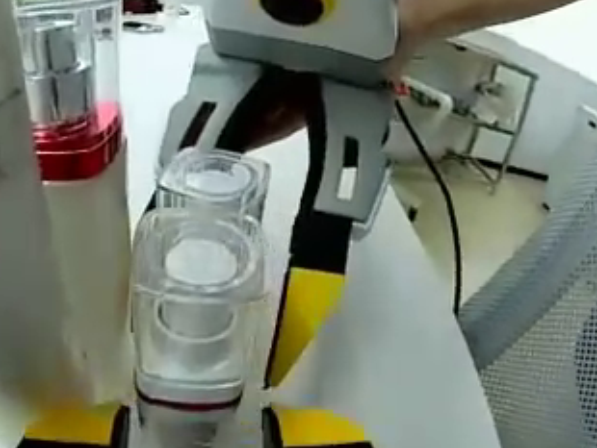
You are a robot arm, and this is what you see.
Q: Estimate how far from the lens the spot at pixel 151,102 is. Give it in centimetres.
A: 48.0 centimetres
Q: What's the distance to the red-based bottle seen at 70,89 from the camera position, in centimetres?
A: 9.2 centimetres
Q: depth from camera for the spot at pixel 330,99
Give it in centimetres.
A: 16.8 centimetres
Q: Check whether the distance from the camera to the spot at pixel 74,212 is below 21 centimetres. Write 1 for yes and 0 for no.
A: 1
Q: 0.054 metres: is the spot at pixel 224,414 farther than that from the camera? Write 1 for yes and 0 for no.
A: 1
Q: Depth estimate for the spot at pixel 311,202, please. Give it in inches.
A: 6.2 inches
